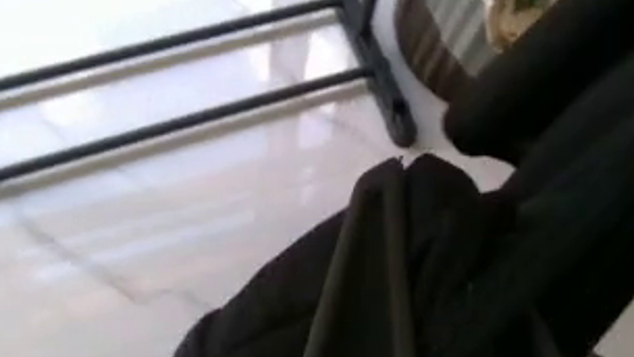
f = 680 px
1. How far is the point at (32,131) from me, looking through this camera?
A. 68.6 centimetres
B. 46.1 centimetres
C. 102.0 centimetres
C
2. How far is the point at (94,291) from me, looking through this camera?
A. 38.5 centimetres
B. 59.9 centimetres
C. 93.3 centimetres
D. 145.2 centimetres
C
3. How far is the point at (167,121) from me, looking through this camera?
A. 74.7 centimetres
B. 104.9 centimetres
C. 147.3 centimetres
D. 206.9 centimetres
B
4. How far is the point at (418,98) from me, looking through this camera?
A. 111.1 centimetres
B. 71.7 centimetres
A
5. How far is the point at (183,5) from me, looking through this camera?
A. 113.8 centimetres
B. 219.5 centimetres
A
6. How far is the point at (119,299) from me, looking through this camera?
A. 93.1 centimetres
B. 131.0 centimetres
A
